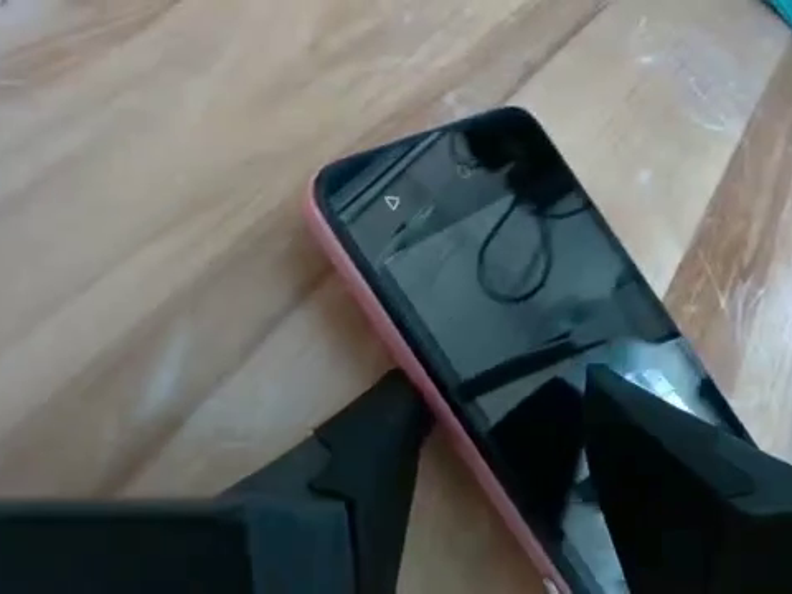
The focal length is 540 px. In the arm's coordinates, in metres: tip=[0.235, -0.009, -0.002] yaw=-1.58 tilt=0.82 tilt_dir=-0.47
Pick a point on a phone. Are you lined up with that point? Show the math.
Phone: at (499, 297)
Spot straight below the gripper: (503, 395)
Gap right in the picture ≈ -0.008 m
Gap up in the picture ≈ 0.015 m
Picture right, in the arm's axes = (cos(yaw), sin(yaw)) = (cos(-1.58), sin(-1.58)) = (-0.009, -1.000)
Picture up, in the arm's axes = (-sin(yaw), cos(yaw)) = (1.000, -0.009)
Move = gap right * picture right + gap up * picture up = -0.008 * (-0.009, -1.000) + 0.015 * (1.000, -0.009) = (0.015, 0.008) m
Target = tip + move = (0.235, -0.009) + (0.015, 0.008) = (0.250, -0.001) m
Length of the move = sqrt(0.015^2 + 0.008^2) = 0.017 m
Lined up (within 0.02 m)? 0.017 < 0.02, so yes
